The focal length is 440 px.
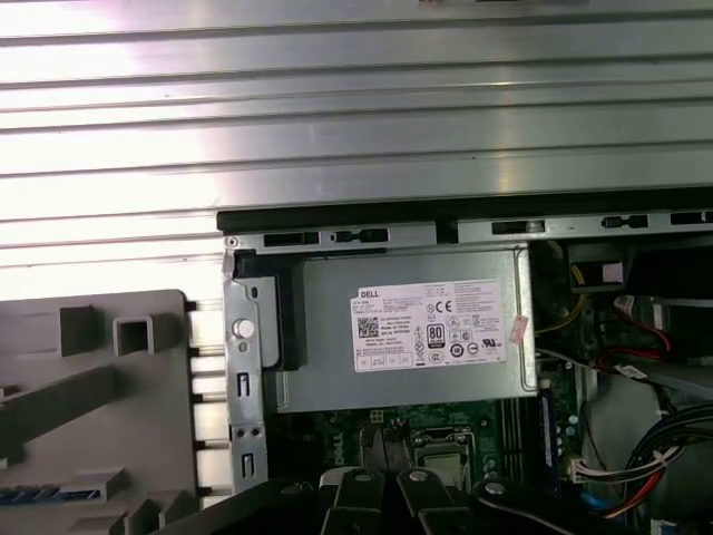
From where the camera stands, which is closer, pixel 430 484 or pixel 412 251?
pixel 430 484

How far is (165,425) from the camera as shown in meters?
0.369

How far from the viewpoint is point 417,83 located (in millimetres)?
388

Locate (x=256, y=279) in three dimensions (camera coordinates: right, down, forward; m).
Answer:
(-0.047, 0.003, 0.211)

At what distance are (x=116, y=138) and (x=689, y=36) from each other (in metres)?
0.516

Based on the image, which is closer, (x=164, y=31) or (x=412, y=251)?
(x=412, y=251)

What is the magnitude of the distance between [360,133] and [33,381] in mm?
348

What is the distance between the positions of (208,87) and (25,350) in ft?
0.897

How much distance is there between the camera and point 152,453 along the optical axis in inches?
14.48

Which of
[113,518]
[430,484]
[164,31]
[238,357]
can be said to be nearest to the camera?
[430,484]

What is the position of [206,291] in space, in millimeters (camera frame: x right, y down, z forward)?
(-127, 15, 379)

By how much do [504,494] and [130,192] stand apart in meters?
0.379

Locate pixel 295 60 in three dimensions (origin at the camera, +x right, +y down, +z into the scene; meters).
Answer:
(-0.052, -0.187, 0.385)

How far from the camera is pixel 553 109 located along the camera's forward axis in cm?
39.0

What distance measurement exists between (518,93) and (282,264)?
295 millimetres

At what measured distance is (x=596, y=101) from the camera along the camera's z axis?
391 mm

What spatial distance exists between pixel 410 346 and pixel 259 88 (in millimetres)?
279

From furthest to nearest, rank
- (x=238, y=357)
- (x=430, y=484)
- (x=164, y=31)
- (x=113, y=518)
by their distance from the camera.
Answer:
(x=164, y=31) > (x=113, y=518) > (x=238, y=357) > (x=430, y=484)

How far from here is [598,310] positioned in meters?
0.367

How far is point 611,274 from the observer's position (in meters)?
0.232

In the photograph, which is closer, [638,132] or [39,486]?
[39,486]

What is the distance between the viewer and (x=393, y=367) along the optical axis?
8.81 inches

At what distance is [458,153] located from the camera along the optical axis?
1.271ft
